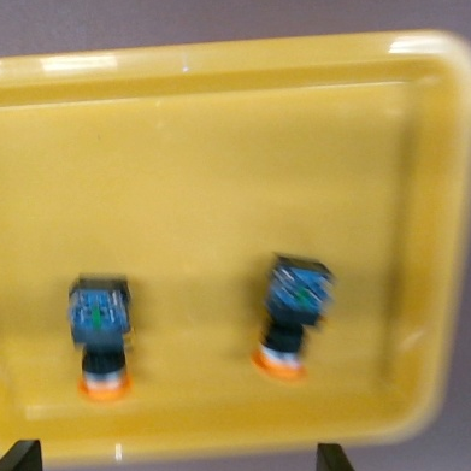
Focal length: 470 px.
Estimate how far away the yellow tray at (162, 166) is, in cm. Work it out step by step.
Physical size ≈ 26.7 cm
Opposite edges: (169, 47), (197, 455)
Apparent size = √((197 − 169)² + (455 − 47)²) = 409 px
Depth = focal length × physical size / apparent size = 470 × 26.7 / 409 = 30.7 cm
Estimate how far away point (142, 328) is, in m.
0.330
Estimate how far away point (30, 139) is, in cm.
27.7
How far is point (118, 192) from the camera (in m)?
0.291
